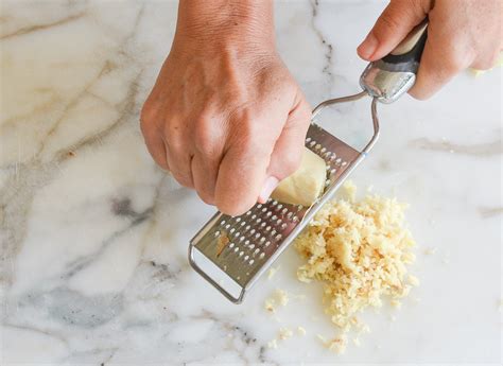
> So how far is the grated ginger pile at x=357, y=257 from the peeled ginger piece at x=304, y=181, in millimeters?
63
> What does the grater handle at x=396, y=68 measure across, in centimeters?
2.4
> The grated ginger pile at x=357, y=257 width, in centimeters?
7.5
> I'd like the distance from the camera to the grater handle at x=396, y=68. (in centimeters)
58.4
